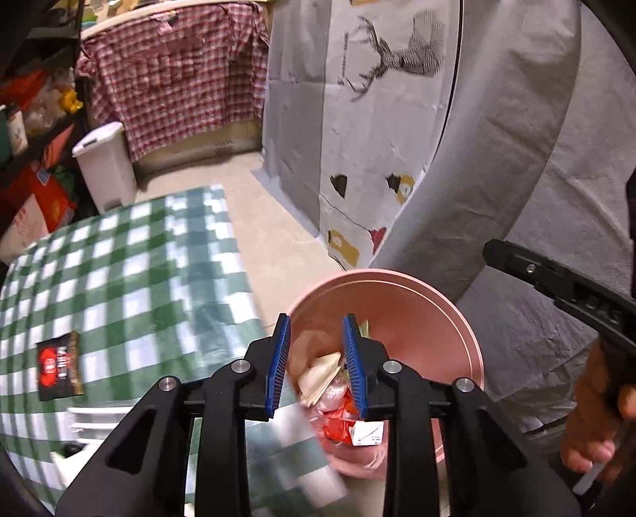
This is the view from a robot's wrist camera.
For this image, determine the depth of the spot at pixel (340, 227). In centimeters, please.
around 61.7 cm

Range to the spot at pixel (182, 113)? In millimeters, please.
around 773 mm

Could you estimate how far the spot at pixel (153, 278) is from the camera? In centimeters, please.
around 22.2 cm

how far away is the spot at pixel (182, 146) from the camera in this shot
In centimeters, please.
around 92.8 cm

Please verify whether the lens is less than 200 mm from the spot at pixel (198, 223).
nope

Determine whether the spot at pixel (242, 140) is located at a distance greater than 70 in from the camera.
nope

